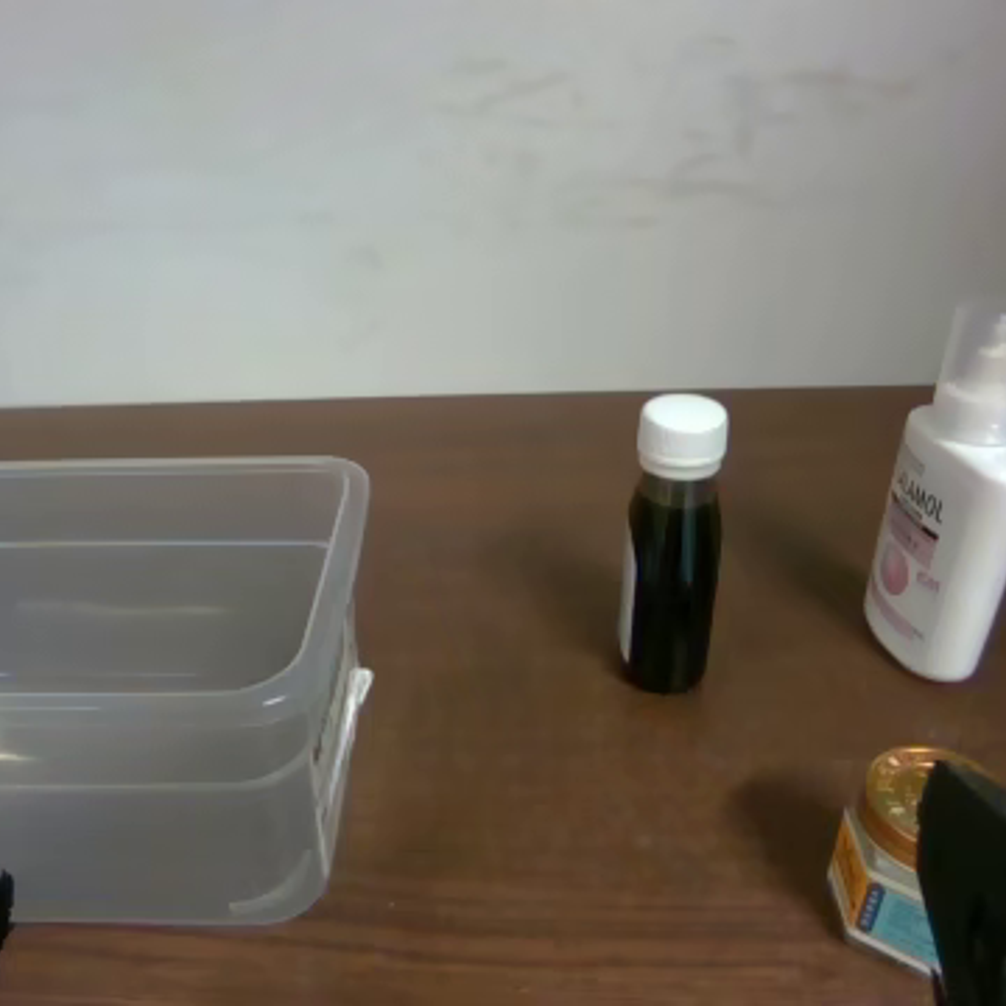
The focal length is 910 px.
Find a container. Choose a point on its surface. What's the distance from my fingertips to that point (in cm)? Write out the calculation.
Where the fingertips would meet: pixel (409, 832), depth ≈ 9.5 cm
Container: pixel (870, 870), depth ≈ 24.5 cm
Forward = object depth - fingertip depth = 24.5 - 9.5 = 15.0 cm
Right of the fingertips ≈ 12.5 cm
Down from the fingertips ≈ 6.6 cm
Straight-line distance = √(forward² + right² + down²) = √(15.0² + 12.5² + 6.6²) = 20.6 cm
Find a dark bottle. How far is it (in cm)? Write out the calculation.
Position in the image: (683, 437)
Opposite edges: (630, 540), (719, 547)
Size in pixels = √((719 - 630)² + (547 - 540)²) = 89 px
Real size ≈ 3.2 cm
Distance from the camera = focal length × real size / size in pixels = 910 × 3.2 / 89 = 32.7 cm
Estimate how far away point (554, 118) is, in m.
0.549
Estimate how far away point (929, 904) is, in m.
0.085
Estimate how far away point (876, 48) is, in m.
0.518
